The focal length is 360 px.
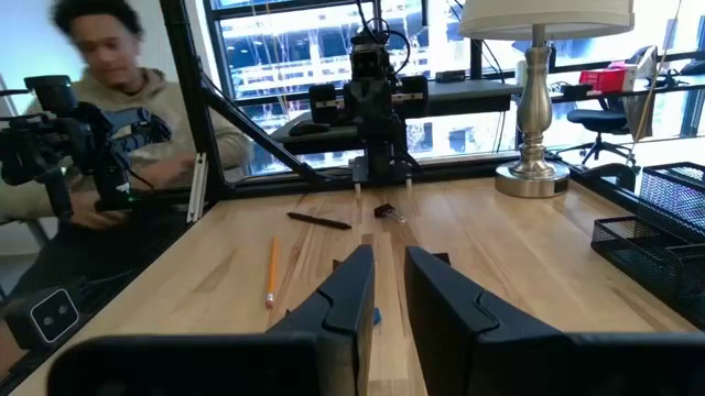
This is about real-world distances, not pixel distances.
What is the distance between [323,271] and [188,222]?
0.353 metres

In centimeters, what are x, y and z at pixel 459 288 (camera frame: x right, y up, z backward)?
(2.1, -1.9, -7.6)

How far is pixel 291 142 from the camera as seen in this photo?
1.075 m

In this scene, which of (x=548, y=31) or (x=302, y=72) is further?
(x=302, y=72)

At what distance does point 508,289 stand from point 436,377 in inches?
13.65

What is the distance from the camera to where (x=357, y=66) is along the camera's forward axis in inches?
23.39

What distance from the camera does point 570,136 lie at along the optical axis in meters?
3.430

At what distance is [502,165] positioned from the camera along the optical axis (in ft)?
2.292

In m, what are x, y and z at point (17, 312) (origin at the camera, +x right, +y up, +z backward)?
(-0.329, -0.109, -0.341)

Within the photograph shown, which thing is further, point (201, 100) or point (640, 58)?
point (640, 58)

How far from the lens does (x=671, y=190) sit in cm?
39.5

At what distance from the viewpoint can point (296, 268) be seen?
474 millimetres

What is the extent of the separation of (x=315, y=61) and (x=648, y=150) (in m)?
3.240

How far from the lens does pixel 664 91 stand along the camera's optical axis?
7.472 ft

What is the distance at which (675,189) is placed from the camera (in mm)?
393

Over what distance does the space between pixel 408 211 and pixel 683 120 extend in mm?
4180

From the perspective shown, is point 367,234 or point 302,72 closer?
point 367,234
